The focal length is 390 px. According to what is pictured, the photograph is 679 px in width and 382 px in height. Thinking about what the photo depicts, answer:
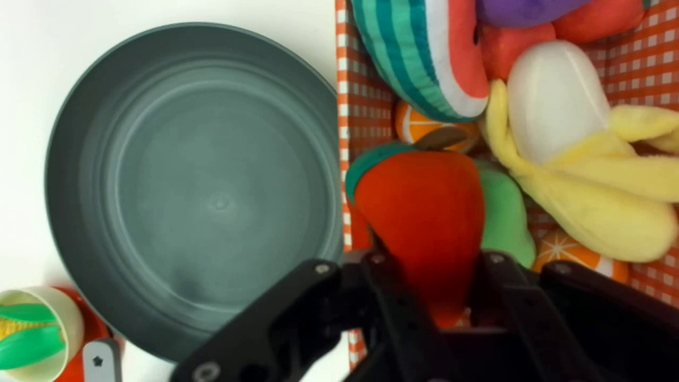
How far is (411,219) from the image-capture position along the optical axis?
5.28 inches

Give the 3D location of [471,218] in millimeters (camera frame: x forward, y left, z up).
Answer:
(137, -46, -9)

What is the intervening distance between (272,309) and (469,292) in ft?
0.24

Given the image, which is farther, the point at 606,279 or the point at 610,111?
the point at 610,111

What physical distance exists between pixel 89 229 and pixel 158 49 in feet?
0.51

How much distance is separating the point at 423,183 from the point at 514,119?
0.310 ft

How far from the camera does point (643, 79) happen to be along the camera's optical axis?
0.22 m

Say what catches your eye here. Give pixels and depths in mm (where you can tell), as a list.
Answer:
- banana (605, 206): 188 mm
- red plush fruit (424, 196): 136 mm
- orange slice (572, 258)
- green plush (503, 217): 219 mm
- watermelon wedge (409, 58): 169 mm
- grey plate (211, 148): 300 mm

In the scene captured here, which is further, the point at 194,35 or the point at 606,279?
the point at 194,35

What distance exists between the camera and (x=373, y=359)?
88mm

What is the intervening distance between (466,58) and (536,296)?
0.11 m

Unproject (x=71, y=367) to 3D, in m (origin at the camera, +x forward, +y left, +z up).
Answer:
(0.324, 0.224, -0.146)

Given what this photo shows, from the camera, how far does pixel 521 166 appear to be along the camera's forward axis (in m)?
0.21

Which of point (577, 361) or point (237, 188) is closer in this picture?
point (577, 361)

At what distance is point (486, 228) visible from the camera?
0.22m

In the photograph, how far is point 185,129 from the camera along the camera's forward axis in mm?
301

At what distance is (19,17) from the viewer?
31.3cm

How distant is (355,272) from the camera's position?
4.92 inches
